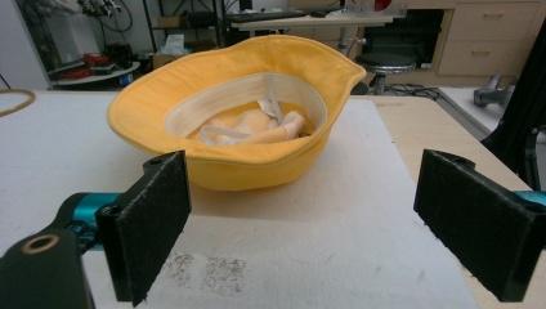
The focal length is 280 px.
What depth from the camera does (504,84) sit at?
2.262 metres

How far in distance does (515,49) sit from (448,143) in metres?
2.654

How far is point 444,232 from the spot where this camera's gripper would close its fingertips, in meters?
0.055

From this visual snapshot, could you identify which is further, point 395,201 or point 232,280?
point 395,201

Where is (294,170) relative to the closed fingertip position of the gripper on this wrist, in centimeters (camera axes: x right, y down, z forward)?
(0.6, 0.5, 9.0)

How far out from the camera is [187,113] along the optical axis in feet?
0.932

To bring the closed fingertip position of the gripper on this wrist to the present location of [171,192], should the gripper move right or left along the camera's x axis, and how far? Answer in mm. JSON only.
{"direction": "left", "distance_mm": 40}

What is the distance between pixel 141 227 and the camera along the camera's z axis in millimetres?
68

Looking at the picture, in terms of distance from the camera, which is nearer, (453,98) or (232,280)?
(232,280)

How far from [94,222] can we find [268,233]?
0.417ft

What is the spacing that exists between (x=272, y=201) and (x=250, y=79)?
0.541 feet

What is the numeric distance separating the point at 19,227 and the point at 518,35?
2.997m

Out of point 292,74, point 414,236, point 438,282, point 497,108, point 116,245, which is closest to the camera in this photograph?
point 116,245

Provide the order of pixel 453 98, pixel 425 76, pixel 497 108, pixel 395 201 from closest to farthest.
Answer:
pixel 395 201 → pixel 497 108 → pixel 453 98 → pixel 425 76

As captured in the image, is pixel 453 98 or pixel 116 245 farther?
pixel 453 98

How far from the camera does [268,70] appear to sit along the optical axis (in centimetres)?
31.9

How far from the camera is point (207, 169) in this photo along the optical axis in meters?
0.182

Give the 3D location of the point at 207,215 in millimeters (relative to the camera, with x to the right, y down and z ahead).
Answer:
(-46, 44, 199)

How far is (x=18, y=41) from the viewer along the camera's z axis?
1.911 metres

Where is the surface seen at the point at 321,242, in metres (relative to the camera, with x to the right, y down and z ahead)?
(0.030, 0.055, 0.175)

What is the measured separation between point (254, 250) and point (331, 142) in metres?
0.153

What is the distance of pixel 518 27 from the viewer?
2119mm

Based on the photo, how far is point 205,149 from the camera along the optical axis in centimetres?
16.3

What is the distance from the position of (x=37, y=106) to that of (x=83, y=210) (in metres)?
0.448

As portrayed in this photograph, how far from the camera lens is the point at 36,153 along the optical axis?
11.04 inches

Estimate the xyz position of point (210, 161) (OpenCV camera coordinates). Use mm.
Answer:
(-35, 4, 158)

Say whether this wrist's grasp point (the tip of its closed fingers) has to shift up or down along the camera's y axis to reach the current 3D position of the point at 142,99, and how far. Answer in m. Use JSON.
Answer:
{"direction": "up", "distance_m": 0.055}
